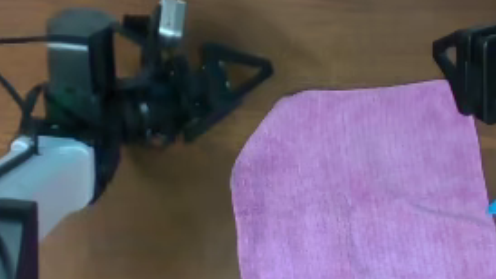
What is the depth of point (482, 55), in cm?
57.6
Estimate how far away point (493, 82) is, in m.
0.58
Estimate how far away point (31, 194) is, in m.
0.56
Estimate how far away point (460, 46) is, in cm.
59.7
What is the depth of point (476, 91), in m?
0.61
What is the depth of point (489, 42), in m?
0.57
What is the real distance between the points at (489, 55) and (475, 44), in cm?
1.4
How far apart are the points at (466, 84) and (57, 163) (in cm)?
31.1
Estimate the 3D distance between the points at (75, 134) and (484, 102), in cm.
34.0
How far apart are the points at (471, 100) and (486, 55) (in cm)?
5.0
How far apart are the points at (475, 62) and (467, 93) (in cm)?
2.5
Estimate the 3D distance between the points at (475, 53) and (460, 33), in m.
0.02
